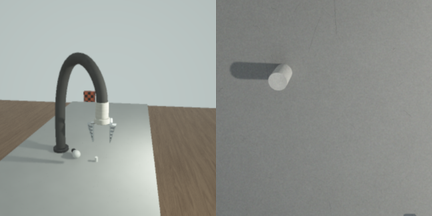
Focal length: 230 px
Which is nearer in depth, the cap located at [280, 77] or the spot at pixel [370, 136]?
I'd say the cap located at [280, 77].
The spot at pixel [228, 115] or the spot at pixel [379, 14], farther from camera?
The spot at pixel [228, 115] is more distant.
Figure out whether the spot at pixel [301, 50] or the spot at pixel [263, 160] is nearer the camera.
The spot at pixel [301, 50].
